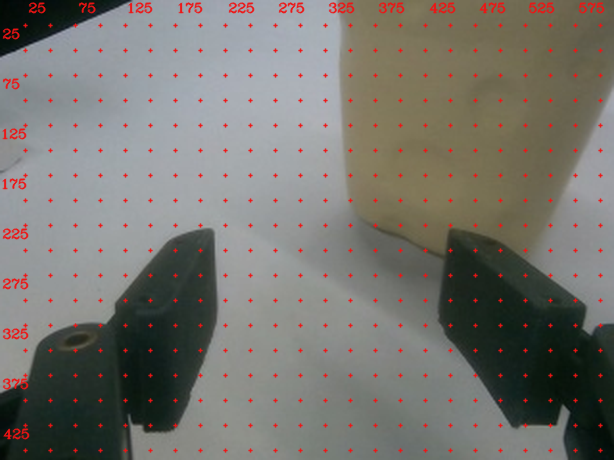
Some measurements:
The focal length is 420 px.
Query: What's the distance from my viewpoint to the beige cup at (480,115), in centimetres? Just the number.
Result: 12.4
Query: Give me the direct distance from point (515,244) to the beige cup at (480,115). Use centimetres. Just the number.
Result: 5.7
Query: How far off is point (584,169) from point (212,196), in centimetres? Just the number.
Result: 19.3
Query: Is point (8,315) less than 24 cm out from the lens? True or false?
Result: True.
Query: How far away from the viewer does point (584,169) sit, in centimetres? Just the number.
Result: 21.5
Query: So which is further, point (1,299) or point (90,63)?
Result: point (90,63)
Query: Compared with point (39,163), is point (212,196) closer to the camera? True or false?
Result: True.
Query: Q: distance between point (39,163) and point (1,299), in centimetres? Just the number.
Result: 11.1
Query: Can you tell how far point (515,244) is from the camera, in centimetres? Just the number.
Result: 15.7
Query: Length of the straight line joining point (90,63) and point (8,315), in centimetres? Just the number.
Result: 26.8
